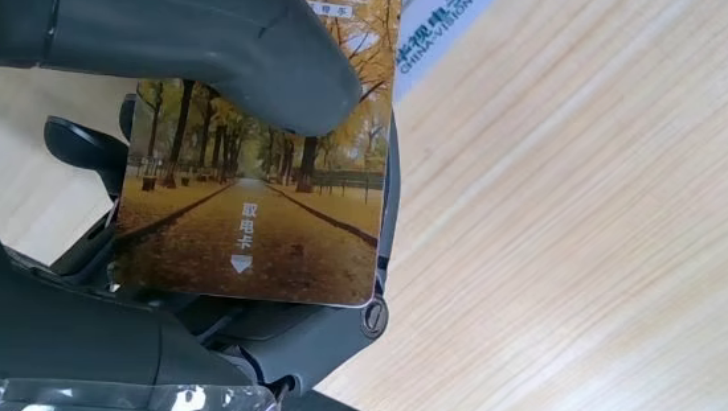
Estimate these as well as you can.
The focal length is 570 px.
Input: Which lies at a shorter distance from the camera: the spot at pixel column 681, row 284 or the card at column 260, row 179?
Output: It looks like the card at column 260, row 179 is nearer.
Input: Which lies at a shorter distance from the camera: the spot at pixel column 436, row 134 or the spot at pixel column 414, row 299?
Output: It looks like the spot at pixel column 436, row 134 is nearer.
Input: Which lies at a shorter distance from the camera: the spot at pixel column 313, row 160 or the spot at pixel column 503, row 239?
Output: It looks like the spot at pixel column 313, row 160 is nearer.
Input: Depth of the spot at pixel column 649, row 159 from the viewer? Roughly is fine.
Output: Around 20 cm.
